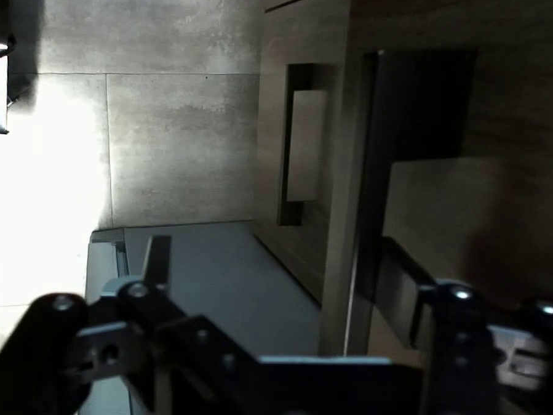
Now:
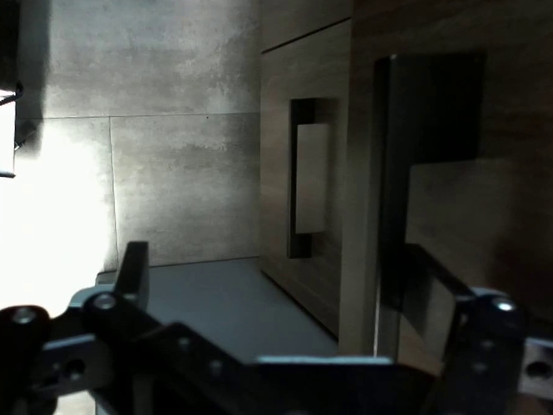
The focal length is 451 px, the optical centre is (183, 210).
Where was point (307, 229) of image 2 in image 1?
[298, 198]
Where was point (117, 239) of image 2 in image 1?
[112, 198]
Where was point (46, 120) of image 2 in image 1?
[41, 75]
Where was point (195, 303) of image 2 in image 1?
[185, 265]
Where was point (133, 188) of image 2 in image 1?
[128, 148]
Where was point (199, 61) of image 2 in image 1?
[200, 17]
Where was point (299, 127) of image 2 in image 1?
[296, 94]
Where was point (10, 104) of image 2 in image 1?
[2, 59]
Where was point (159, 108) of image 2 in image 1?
[156, 66]
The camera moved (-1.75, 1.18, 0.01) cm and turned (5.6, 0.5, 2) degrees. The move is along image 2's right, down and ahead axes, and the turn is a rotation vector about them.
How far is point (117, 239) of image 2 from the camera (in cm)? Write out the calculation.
In image 1: (112, 198)
Lens distortion: small
With the camera's turn undone = (112, 198) rotated by (-5.6, -0.5, -2) degrees = (108, 245)
Parallax in x = 108 − 117 = -9 px, too small to triangulate
Depth by eye ≈ 89.5 cm
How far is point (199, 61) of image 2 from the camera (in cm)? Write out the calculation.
In image 1: (200, 17)
Lens distortion: small
With the camera's turn undone = (200, 17) rotated by (-5.6, -0.5, -2) degrees = (190, 67)
Parallax in x = 190 − 199 = -9 px, too small to triangulate
Depth by eye ≈ 85.9 cm
